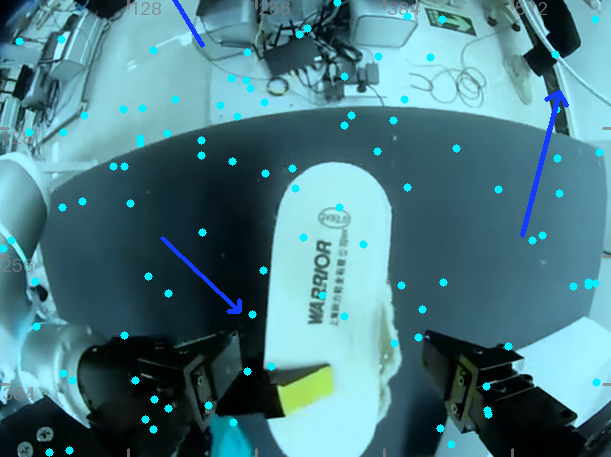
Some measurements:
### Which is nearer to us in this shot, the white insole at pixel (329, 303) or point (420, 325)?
white insole at pixel (329, 303)

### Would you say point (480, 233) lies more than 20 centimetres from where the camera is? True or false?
true

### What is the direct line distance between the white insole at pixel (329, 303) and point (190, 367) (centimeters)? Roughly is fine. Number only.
9

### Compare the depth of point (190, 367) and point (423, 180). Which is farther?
point (423, 180)

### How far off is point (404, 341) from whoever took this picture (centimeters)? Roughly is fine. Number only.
29

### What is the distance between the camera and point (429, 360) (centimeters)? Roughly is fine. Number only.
9

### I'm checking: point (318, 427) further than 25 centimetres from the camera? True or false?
false

